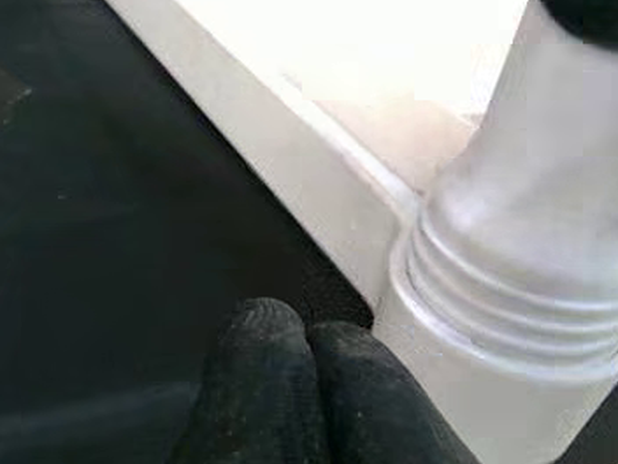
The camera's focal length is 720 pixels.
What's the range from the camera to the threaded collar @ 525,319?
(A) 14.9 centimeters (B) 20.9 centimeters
A
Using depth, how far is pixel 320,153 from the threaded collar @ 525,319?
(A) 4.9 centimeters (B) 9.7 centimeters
B
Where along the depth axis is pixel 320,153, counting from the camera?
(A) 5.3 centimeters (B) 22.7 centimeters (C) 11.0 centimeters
B
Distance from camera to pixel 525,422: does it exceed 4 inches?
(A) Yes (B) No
A
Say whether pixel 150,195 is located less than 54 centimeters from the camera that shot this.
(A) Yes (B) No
A
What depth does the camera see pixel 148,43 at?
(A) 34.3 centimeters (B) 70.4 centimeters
A
